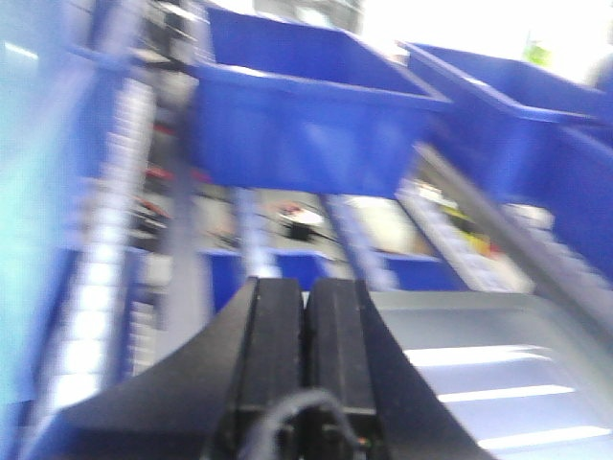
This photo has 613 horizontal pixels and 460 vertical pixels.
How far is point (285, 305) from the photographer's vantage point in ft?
0.340

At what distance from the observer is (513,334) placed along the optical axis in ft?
1.631

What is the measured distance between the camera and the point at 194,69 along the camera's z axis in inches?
21.96

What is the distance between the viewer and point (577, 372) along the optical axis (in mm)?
456

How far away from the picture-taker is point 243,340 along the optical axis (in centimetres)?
8.7

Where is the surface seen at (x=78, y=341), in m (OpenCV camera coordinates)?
(-0.181, 0.107, 0.390)

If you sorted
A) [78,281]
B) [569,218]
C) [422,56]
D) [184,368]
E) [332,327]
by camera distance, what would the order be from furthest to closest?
[422,56] → [569,218] → [78,281] → [332,327] → [184,368]

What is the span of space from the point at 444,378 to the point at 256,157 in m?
0.363

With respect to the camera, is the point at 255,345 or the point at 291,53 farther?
the point at 291,53

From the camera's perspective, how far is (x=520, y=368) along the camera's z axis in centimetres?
44.9

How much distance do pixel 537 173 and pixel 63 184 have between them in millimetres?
676

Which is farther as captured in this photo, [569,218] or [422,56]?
[422,56]

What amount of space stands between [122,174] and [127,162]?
40mm

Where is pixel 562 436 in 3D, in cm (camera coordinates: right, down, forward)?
(21.2, 18.1, 38.0)

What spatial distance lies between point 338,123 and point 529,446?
0.423 meters

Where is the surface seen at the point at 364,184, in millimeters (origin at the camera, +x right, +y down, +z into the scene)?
(101, -41, 717)

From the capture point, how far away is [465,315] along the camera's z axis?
51.6cm

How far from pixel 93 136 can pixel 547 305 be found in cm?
55.4

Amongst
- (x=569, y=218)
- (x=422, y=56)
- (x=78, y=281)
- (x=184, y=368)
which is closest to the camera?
(x=184, y=368)

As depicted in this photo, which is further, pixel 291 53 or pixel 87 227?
pixel 291 53

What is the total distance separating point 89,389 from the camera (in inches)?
14.26

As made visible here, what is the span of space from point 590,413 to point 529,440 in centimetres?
7.8

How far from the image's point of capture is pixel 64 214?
1.378 ft
